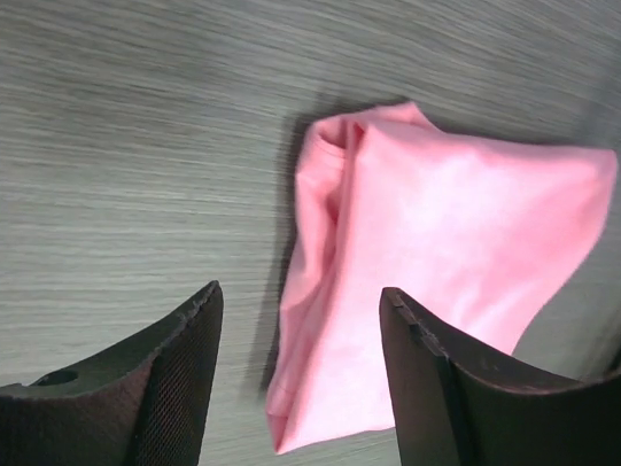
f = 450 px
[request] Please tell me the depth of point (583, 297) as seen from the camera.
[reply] Point (583, 297) sits about 0.412 m away.
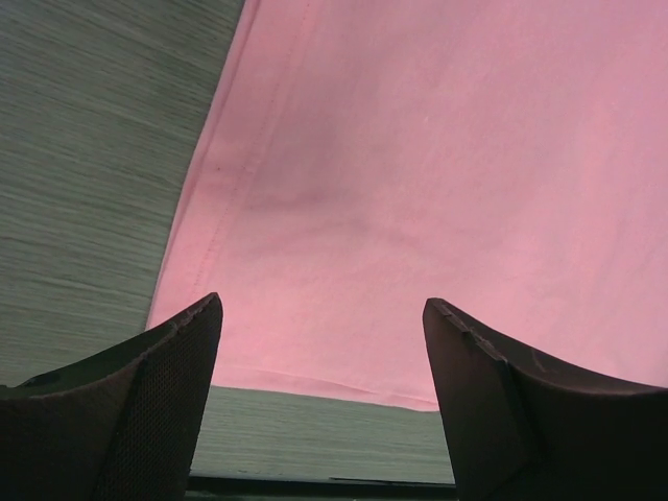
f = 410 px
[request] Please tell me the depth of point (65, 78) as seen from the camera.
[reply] Point (65, 78) sits about 0.152 m away.
